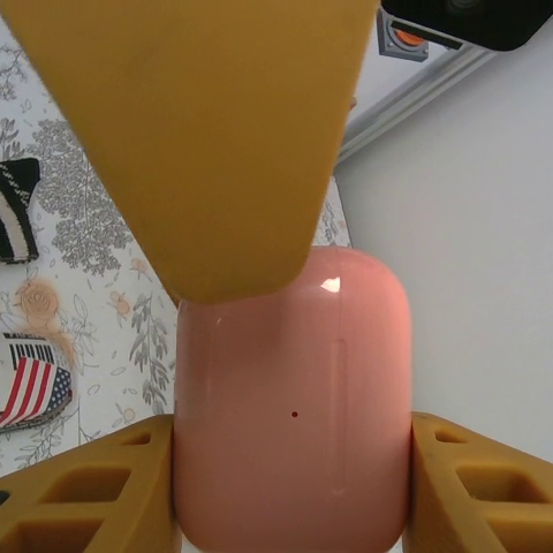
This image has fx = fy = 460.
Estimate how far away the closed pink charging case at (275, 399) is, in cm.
8.2
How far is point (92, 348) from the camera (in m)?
0.353
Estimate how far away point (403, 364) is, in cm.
8.2
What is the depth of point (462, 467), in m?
0.071
